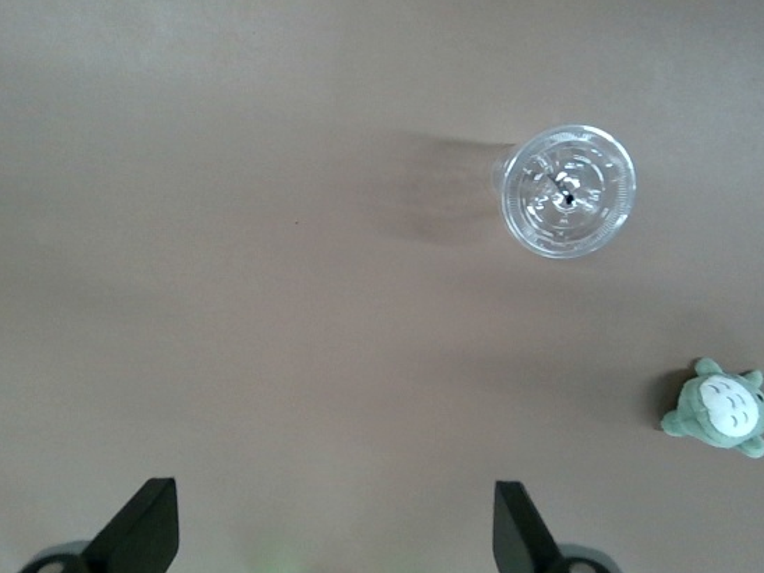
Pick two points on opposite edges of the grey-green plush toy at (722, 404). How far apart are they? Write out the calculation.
Real span ~ 7.8 cm
Opposite edges: (711, 444), (731, 373)
Apparent span = sqrt((731 - 711)**2 + (444 - 373)**2) = 74 px
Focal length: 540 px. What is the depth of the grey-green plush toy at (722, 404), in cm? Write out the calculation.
Depth = focal length * real span / apparent span = 540 * 7.8 / 74 = 56.9 cm
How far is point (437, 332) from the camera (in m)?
0.585
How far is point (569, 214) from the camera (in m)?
0.401
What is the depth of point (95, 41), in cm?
49.7
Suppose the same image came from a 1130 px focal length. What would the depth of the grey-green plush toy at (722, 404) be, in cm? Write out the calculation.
Depth = focal length * real span / apparent span = 1130 * 7.8 / 74 = 119.1 cm
